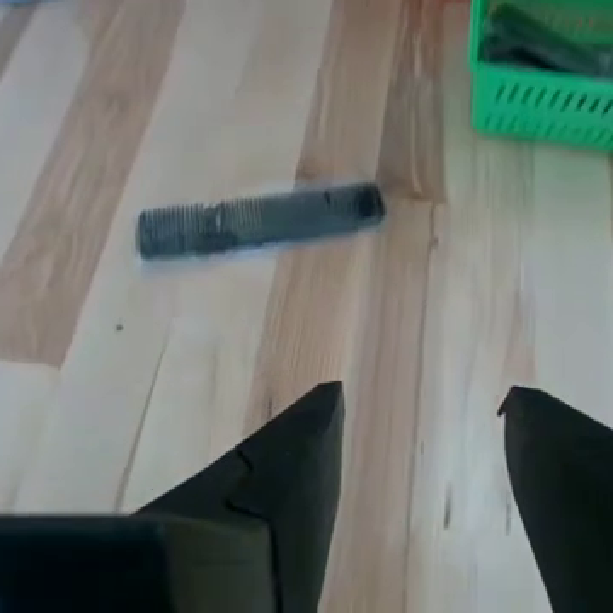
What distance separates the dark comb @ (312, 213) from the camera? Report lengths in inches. The dark comb @ (312, 213) sits about 11.5 in away.
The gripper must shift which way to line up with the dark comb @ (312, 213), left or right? My answer: left.
